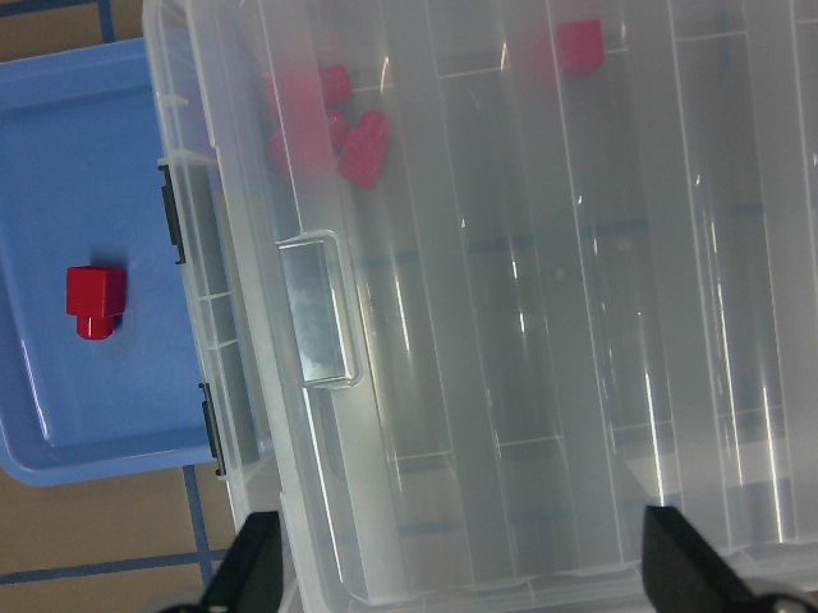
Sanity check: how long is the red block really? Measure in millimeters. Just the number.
59
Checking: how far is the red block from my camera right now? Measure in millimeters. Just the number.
462
